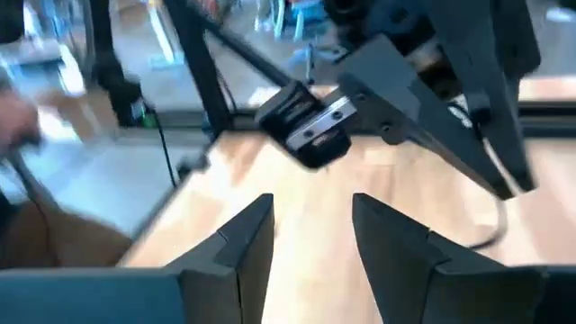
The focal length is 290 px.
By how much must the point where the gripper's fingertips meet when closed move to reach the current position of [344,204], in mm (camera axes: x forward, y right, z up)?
(269, 64, -36)

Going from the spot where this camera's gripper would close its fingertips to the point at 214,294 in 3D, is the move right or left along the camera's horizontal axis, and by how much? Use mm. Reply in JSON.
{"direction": "left", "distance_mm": 22}

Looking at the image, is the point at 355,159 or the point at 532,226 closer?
the point at 532,226

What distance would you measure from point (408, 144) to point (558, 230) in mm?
202

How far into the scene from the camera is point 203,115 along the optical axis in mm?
594

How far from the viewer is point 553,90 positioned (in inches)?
19.10

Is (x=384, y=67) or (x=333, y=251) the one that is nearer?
(x=384, y=67)

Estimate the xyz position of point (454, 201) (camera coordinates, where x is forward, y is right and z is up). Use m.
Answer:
(0.352, 0.204, -0.047)

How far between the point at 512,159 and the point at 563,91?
565 mm

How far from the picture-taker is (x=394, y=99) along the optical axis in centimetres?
12.3

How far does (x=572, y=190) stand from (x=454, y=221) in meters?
0.143

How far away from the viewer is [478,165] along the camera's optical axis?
0.098 m

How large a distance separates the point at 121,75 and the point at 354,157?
0.492m

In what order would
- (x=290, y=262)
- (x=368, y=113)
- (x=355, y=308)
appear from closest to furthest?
(x=368, y=113), (x=355, y=308), (x=290, y=262)

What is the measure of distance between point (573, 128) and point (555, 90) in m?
0.137

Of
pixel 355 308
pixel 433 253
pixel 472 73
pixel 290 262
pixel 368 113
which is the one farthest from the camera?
pixel 290 262

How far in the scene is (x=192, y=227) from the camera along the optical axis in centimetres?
39.1

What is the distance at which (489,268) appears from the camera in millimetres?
58

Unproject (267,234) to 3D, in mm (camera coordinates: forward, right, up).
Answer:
(87, -5, -21)

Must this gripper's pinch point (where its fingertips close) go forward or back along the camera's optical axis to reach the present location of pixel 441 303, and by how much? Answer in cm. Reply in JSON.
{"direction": "back", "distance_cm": 5.3}

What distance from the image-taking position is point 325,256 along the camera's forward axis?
0.324m

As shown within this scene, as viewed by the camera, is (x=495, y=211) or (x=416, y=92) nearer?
(x=416, y=92)

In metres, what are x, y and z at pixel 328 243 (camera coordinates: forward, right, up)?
(0.337, 0.049, -0.093)

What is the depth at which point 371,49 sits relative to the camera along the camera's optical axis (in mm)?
129

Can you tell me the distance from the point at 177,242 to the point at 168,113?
1.140 feet

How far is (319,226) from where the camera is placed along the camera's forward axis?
0.358 meters

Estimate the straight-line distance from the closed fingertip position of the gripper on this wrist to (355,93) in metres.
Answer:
0.065
